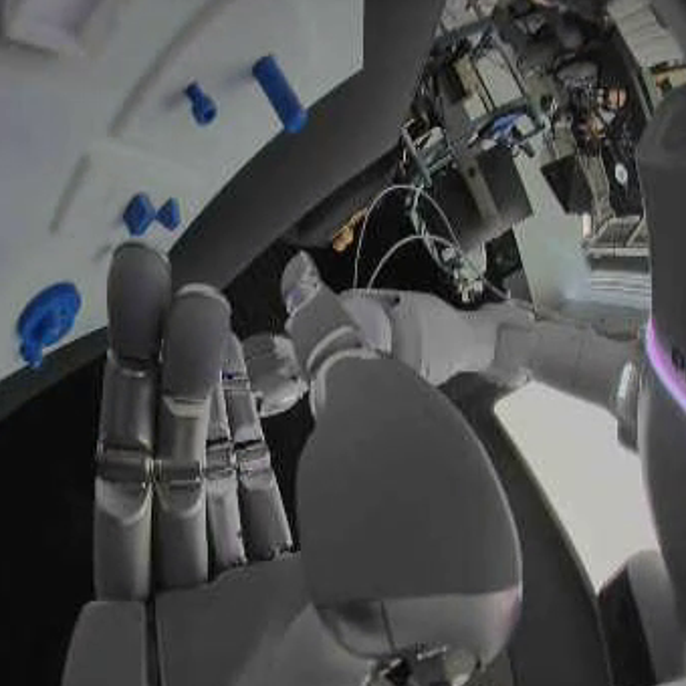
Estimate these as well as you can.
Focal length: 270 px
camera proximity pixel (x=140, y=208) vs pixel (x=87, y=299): pixel (x=140, y=208)
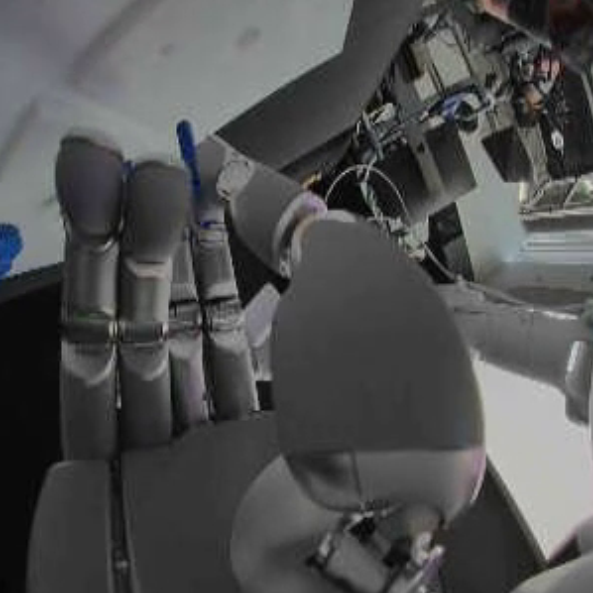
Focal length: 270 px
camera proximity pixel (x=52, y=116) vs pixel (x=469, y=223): pixel (x=52, y=116)
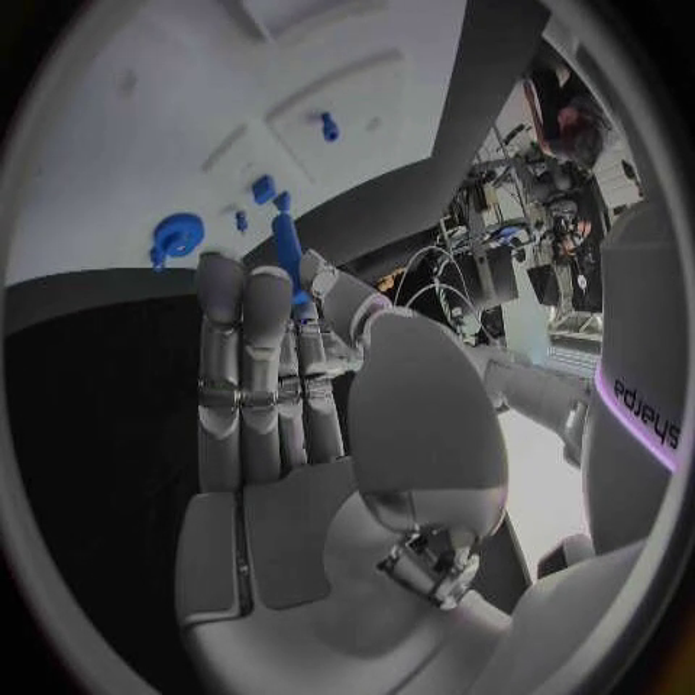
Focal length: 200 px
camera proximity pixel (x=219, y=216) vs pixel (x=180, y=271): pixel (x=219, y=216)
